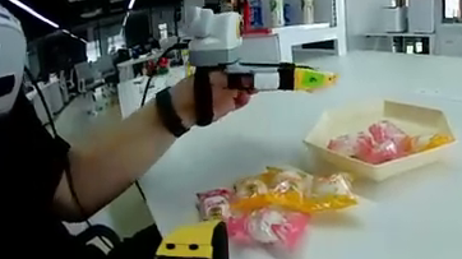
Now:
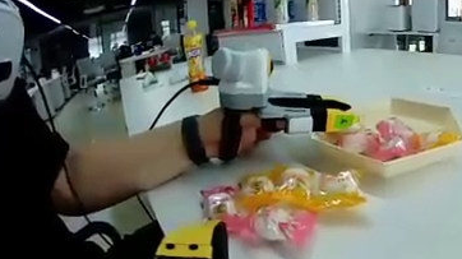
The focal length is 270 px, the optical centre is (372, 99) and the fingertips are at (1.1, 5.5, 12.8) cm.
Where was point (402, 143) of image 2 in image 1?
[394, 146]
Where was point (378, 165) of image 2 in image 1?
[369, 168]
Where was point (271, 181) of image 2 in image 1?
[264, 184]
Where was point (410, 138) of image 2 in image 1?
[402, 141]
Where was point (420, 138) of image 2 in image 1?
[412, 141]
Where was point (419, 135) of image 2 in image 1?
[411, 138]
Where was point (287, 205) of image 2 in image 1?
[280, 207]
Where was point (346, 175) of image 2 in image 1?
[338, 178]
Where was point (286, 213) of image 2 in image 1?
[279, 215]
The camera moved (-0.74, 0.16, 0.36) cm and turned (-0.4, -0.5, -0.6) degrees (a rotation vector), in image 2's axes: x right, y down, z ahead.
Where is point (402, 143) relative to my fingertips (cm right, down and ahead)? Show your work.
In image 1: (394, 146)
Lens distortion: small
Corrected for the turn = (394, 146) rotated by (0.4, 0.5, 0.6) degrees = (396, 144)
Parallax in x = 396 - 402 = -6 px, too small to triangulate
Estimated depth ≈ 30.5 cm
Right of the camera = (x - centre x) × depth / focal length = (402 - 372) × 30.5 / 270 = 3.4 cm
Down from the camera = (y - centre y) × depth / focal length = (143 - 99) × 30.5 / 270 = 5.0 cm
Offset = (right, down, depth) - fingertips = (3.4, 5.0, 30.5) - (1.1, 5.5, 12.8) = (2.3, -0.5, 17.7) cm
Is that point where the fingertips would close? no
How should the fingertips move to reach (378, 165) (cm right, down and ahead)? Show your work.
In image 1: (369, 168)
Lens distortion: small
Corrected for the turn = (369, 168) rotated by (0.4, 0.5, 0.6) degrees = (371, 166)
Parallax in x = 371 - 378 = -7 px, too small to triangulate
Estimated depth ≈ 27.8 cm
Right of the camera = (x - centre x) × depth / focal length = (378 - 372) × 27.8 / 270 = 0.6 cm
Down from the camera = (y - centre y) × depth / focal length = (165 - 99) × 27.8 / 270 = 6.8 cm
Offset = (right, down, depth) - fingertips = (0.6, 6.8, 27.8) - (1.1, 5.5, 12.8) = (-0.5, 1.3, 15.0) cm
Is that point where the fingertips would close? no
